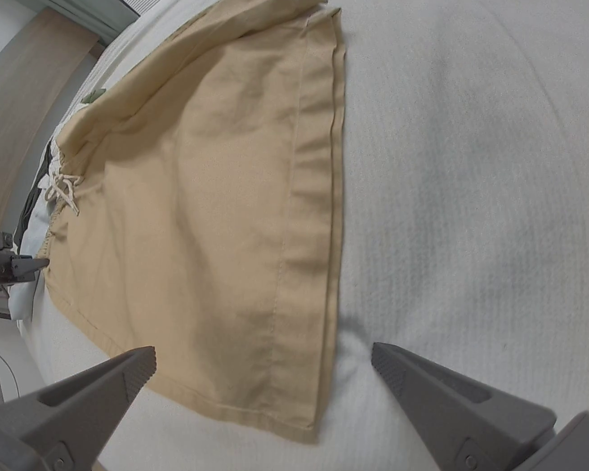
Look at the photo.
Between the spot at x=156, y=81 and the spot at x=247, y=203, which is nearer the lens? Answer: From the camera's viewpoint, the closer of the spot at x=247, y=203 and the spot at x=156, y=81 is the spot at x=247, y=203.
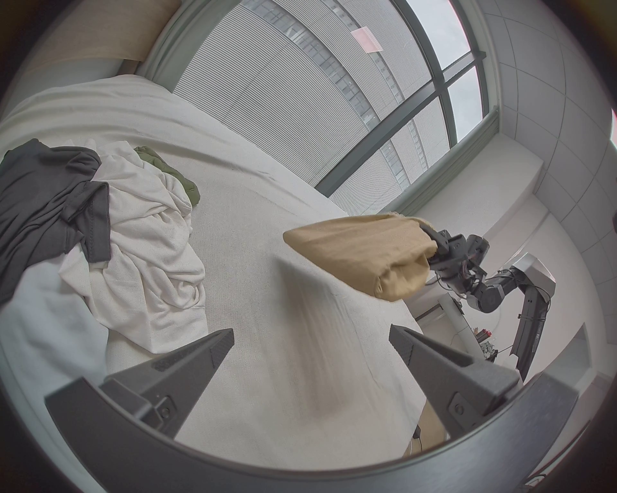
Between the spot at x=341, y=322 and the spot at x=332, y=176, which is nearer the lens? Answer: From the camera's viewpoint, the closer of the spot at x=332, y=176 and the spot at x=341, y=322 is the spot at x=341, y=322.
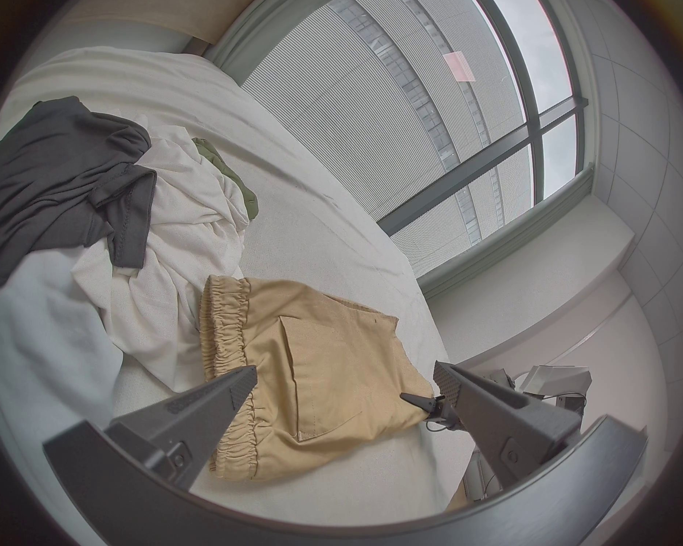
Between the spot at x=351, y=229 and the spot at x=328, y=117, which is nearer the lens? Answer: From the camera's viewpoint, the closer of the spot at x=328, y=117 and the spot at x=351, y=229 is the spot at x=351, y=229.
